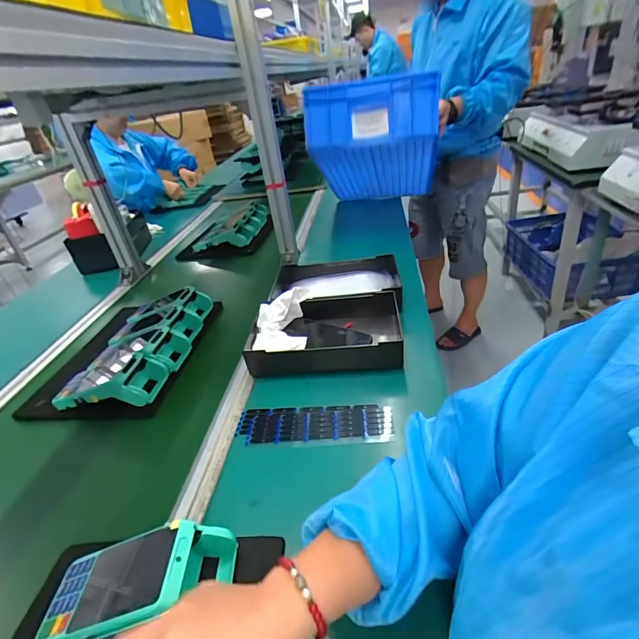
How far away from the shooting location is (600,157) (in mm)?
1456

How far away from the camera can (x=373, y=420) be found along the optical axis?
0.53 m

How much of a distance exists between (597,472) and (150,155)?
87.86 inches

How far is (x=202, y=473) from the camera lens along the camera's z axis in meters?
0.50

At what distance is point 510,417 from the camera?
0.27 metres

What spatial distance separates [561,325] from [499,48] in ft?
3.57

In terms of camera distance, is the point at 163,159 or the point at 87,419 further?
the point at 163,159

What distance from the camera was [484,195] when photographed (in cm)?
146.1

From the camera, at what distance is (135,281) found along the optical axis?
110.1 cm

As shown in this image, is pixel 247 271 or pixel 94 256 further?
pixel 94 256

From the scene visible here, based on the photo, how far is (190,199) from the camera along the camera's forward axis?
1.83 m

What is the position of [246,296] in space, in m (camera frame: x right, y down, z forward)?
(-0.197, -0.060, 1.057)

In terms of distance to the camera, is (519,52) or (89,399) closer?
(89,399)

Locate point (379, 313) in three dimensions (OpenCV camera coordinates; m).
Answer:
(0.115, -0.010, 0.744)

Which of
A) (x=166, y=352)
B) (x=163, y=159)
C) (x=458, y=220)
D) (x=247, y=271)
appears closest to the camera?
(x=166, y=352)

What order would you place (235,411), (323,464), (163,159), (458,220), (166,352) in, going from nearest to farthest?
(323,464) → (235,411) → (166,352) → (458,220) → (163,159)

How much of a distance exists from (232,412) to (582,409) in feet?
1.58

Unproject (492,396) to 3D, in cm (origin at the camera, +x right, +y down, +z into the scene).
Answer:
(12.9, 5.8, 28.7)

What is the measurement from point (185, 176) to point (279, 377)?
1652 millimetres

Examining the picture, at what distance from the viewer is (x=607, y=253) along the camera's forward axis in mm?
1607

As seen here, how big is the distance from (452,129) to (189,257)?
3.081ft

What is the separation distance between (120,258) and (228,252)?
0.942 feet

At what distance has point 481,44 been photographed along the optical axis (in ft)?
3.91
